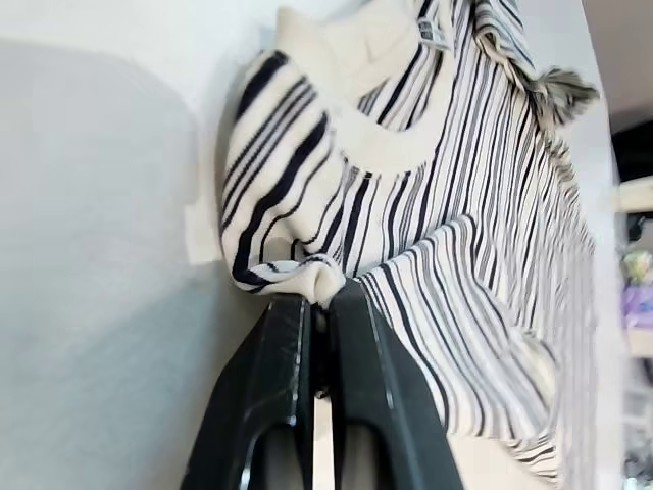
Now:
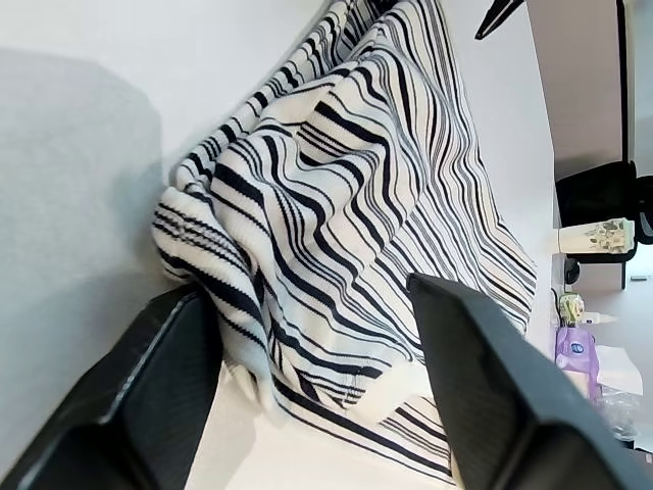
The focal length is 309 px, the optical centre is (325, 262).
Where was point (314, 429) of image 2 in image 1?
hidden
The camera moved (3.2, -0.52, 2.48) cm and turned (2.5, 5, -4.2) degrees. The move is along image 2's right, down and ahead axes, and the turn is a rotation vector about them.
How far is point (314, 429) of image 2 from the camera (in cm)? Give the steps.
Same point in image 1: hidden, so can't triangulate
Depth ≈ 12.4 cm
